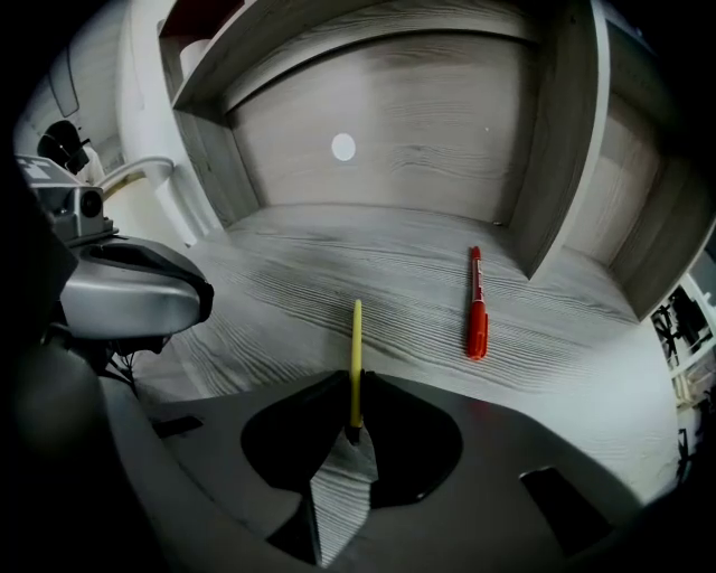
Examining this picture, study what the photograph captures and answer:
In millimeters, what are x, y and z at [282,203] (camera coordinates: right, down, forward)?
(-198, -217, 394)

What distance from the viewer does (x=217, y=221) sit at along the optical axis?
1.116 ft

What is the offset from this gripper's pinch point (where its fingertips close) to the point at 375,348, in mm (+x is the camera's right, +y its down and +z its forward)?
(19, -8, 11)

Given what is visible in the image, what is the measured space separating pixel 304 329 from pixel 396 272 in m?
0.104

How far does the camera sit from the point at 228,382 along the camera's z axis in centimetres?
10.5

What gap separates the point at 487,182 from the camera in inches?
7.57

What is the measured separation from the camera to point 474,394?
0.085 metres

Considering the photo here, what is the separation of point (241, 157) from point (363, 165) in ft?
1.156

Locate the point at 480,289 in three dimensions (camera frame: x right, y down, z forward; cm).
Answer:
(11.0, 0.3, 13.3)

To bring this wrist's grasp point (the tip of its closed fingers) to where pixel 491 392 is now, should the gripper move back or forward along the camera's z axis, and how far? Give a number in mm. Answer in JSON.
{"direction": "back", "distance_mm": 23}

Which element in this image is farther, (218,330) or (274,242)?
(274,242)

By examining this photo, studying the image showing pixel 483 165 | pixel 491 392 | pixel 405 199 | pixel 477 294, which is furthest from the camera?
pixel 405 199

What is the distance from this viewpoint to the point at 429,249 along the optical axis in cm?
19.3

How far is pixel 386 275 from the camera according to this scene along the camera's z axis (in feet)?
0.554

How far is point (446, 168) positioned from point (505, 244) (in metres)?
0.141

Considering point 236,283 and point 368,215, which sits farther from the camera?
point 368,215

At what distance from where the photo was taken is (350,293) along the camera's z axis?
0.516 ft

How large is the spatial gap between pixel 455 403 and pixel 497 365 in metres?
0.069

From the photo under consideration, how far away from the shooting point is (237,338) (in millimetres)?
134

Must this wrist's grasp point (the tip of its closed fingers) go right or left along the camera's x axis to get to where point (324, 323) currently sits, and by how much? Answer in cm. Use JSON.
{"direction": "left", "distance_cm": 2.1}

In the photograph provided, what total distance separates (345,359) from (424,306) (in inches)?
3.11

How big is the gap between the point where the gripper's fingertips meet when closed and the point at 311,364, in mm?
28

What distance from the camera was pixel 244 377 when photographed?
108 mm

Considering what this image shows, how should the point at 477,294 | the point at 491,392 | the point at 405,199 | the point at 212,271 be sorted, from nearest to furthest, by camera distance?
the point at 491,392 < the point at 477,294 < the point at 212,271 < the point at 405,199

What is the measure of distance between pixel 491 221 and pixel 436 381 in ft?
0.885

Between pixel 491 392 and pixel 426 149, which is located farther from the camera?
pixel 426 149

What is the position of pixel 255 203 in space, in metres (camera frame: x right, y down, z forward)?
(-0.299, -0.242, 0.419)
